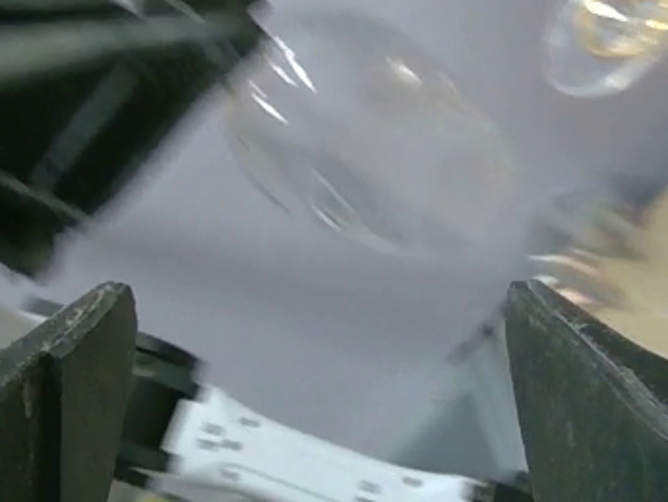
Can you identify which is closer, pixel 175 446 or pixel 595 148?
pixel 175 446

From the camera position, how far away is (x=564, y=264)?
0.798 metres

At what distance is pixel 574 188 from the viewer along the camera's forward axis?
2.511ft

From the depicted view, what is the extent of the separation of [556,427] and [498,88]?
0.614 metres

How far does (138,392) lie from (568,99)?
43.1cm

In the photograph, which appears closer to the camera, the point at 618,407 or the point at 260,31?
the point at 618,407

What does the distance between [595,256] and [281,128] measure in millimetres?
587

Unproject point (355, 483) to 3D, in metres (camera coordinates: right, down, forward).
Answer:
(0.013, 0.144, 0.532)

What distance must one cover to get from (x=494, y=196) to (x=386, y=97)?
0.180 ft

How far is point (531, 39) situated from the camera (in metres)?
0.681

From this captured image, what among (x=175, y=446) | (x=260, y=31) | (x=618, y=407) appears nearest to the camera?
(x=618, y=407)

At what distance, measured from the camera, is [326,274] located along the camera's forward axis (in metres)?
0.791

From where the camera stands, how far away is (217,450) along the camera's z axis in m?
0.531

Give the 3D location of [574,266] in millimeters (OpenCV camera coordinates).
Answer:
(221, 14, 779)

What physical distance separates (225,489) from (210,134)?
0.983 feet

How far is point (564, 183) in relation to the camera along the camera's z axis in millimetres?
761

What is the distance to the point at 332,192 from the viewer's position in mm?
258

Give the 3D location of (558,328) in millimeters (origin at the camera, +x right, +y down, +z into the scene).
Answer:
(32, 11, 119)

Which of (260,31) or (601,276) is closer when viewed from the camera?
(260,31)

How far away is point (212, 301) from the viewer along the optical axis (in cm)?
79.4

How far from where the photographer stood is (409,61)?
0.258 metres

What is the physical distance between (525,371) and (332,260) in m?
0.646

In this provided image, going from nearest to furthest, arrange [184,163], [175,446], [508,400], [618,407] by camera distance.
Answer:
[618,407] → [175,446] → [184,163] → [508,400]
